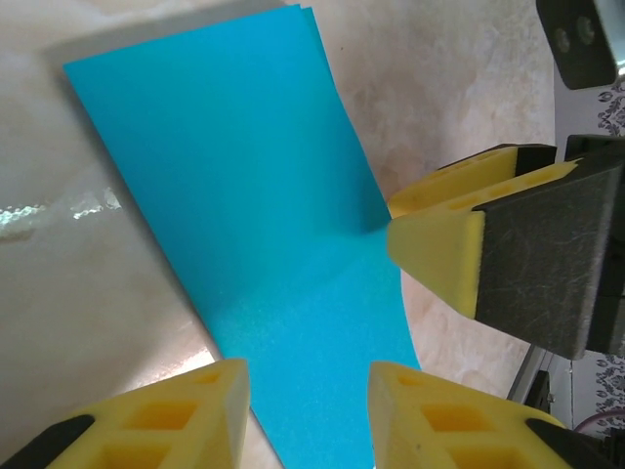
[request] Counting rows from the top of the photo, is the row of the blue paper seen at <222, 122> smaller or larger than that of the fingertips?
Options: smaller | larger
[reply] smaller
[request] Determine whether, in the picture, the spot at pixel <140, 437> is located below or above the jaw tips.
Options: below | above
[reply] below
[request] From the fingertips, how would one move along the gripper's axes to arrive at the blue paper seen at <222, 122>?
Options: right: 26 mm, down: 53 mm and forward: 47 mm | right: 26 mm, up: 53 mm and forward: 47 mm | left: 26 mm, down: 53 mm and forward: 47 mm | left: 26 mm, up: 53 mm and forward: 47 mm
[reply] left: 26 mm, up: 53 mm and forward: 47 mm
